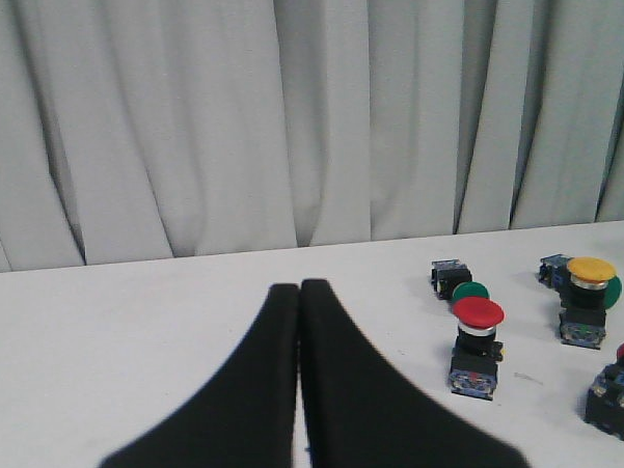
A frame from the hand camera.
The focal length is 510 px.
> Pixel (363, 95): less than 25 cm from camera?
no
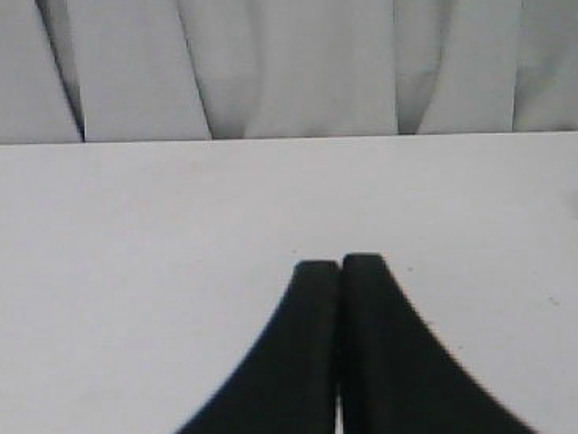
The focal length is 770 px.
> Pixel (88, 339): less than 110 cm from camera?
yes
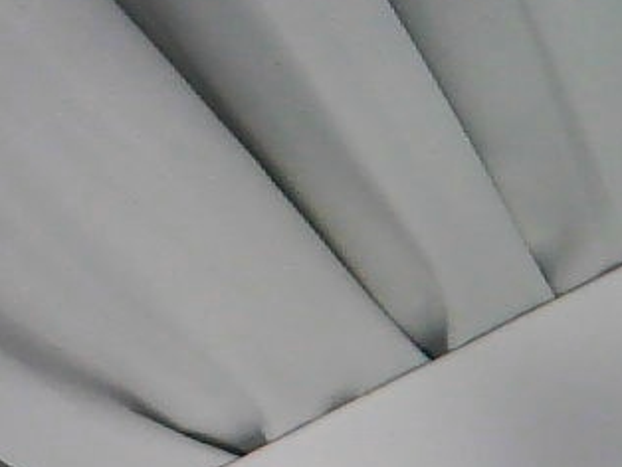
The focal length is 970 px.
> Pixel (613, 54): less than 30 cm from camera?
no
